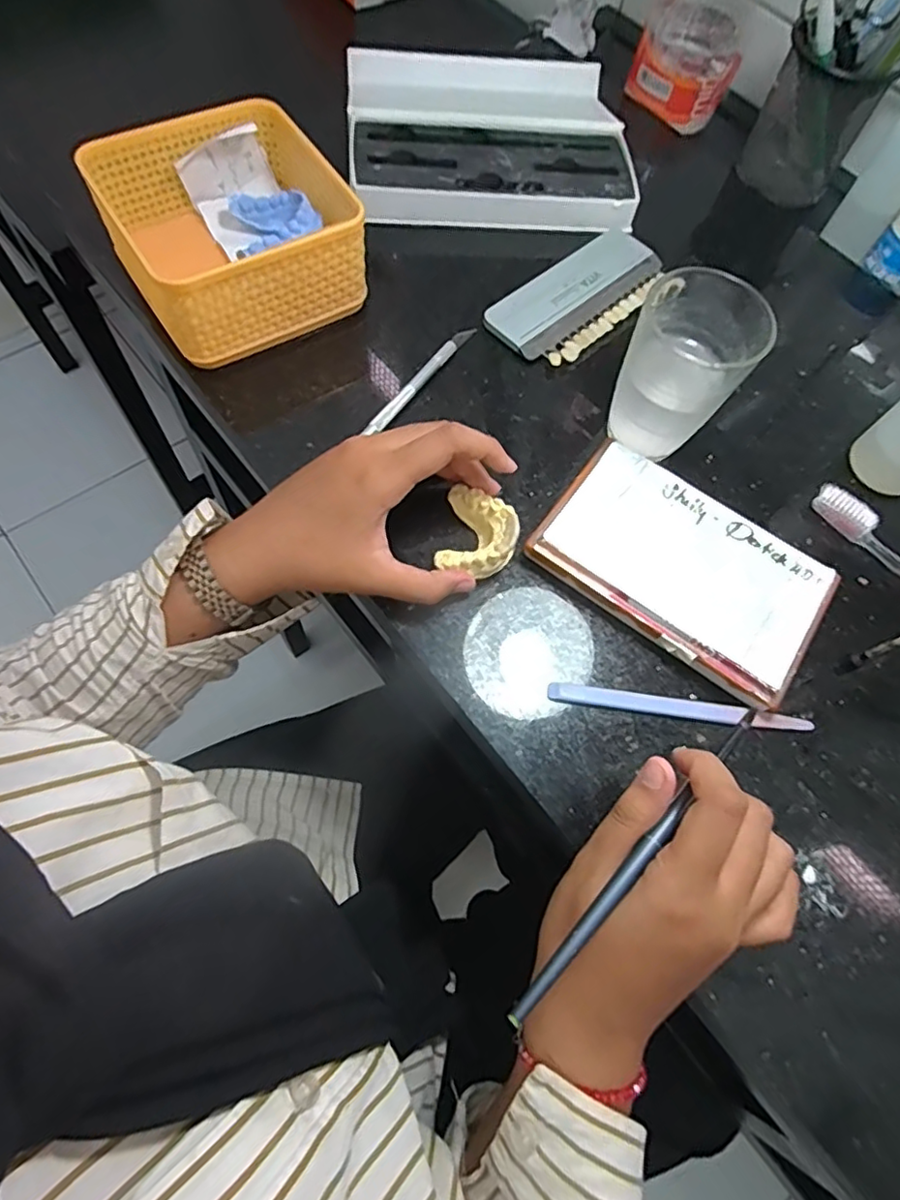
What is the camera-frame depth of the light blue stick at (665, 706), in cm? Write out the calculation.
Opposite edges: (546, 691), (815, 726)
Physical size across the view ≈ 14.2 cm
Size in the image = √((815 - 546)² + (726 - 691)²) = 271 px
Focal length ≈ 610 px
Depth = focal length × physical size / size in the image = 610 × 14.2 / 271 = 32.0 cm
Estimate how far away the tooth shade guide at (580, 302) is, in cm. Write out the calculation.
Opposite edges: (501, 342), (646, 245)
Physical size across the view ≈ 12.3 cm
Size in the image = √((646 - 501)² + (342 - 245)²) = 174 px
Depth = focal length × physical size / size in the image = 610 × 12.3 / 174 = 43.1 cm
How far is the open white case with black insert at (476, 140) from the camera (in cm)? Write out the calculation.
Opposite edges: (347, 136), (627, 147)
Physical size across the view ≈ 22.0 cm
Size in the image = √((627 - 347)² + (147 - 136)²) = 280 px
Depth = focal length × physical size / size in the image = 610 × 22.0 / 280 = 47.9 cm
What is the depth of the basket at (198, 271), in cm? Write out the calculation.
Opposite edges: (186, 114), (290, 341)
Physical size across the view ≈ 15.8 cm
Size in the image = √((290 - 186)² + (341 - 114)²) = 250 px
Depth = focal length × physical size / size in the image = 610 × 15.8 / 250 = 38.6 cm
